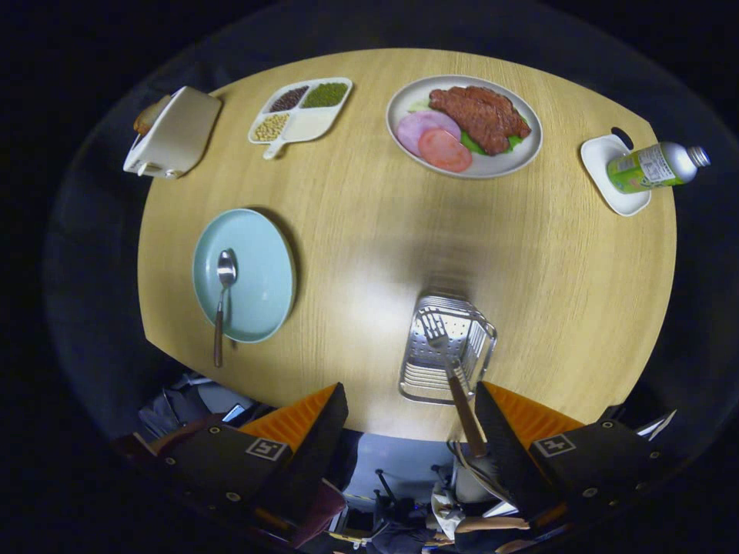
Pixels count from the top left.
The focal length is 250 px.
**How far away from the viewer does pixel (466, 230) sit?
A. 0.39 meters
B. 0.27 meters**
B.

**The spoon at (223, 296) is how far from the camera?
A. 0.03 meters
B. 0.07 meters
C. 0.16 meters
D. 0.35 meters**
D.

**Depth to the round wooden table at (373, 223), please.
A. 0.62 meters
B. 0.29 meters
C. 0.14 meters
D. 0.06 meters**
B.

